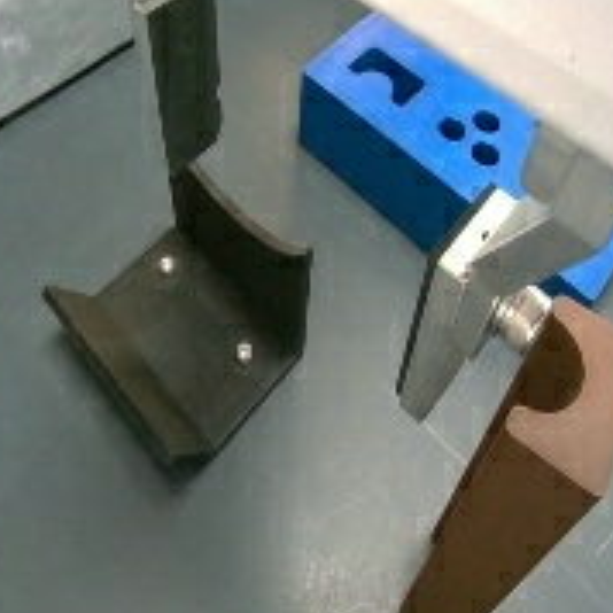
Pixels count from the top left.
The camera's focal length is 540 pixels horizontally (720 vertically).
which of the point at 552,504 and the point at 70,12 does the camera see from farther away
the point at 70,12
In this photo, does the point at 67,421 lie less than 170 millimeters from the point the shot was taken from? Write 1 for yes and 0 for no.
0
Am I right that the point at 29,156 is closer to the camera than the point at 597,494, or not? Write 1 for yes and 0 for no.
0
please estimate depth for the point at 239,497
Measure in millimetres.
about 296 millimeters
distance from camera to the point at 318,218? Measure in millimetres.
about 402 millimeters
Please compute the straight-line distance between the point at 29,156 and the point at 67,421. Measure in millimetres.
about 192 millimeters
